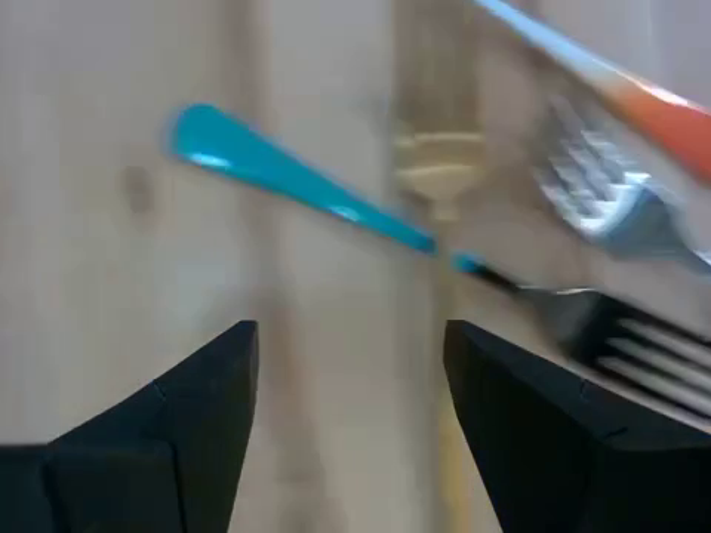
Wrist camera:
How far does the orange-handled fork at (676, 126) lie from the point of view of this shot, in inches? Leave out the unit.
6.5
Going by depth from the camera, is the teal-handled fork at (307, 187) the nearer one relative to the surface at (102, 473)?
no
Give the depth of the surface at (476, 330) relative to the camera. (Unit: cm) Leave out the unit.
10.5
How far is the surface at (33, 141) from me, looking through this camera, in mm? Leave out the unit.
165
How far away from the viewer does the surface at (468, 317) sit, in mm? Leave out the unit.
166
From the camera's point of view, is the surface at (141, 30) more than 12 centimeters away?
yes
